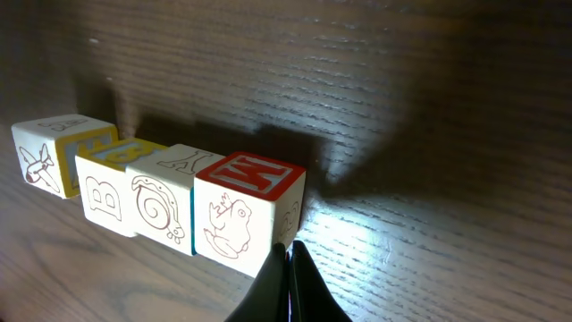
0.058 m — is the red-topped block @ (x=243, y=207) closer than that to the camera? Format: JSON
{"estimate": false}

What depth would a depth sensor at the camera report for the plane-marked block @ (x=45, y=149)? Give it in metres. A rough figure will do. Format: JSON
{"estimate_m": 0.12}

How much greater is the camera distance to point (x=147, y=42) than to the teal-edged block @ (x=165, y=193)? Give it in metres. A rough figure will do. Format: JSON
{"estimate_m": 0.02}

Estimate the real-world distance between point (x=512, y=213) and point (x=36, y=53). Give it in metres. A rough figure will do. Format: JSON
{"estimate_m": 0.22}

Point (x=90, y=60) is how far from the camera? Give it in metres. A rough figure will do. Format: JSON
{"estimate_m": 0.14}

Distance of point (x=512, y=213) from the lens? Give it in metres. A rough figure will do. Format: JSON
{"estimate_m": 0.09}

